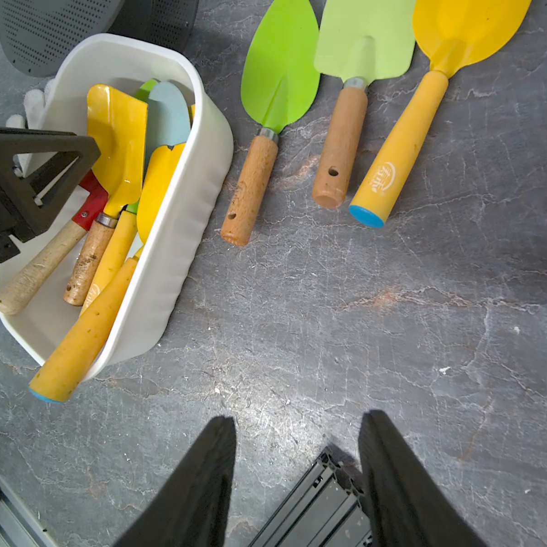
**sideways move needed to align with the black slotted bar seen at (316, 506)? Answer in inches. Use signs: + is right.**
0.4

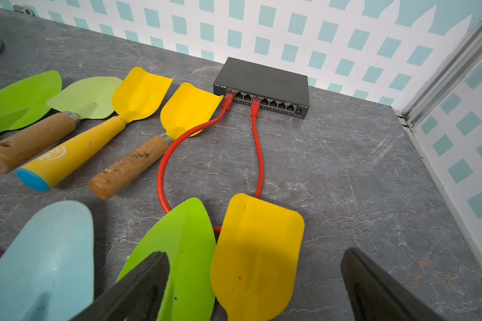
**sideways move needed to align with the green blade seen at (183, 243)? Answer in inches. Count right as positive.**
-2.5

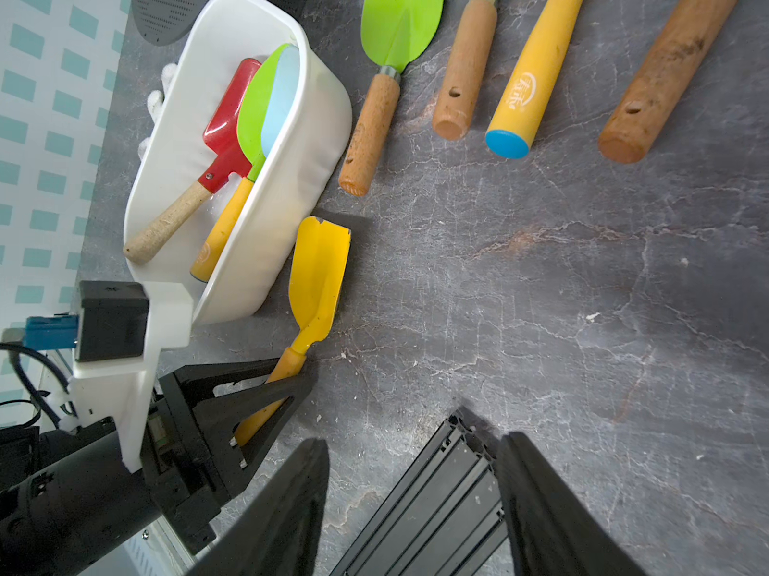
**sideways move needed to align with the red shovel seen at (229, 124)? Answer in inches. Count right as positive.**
-6.9

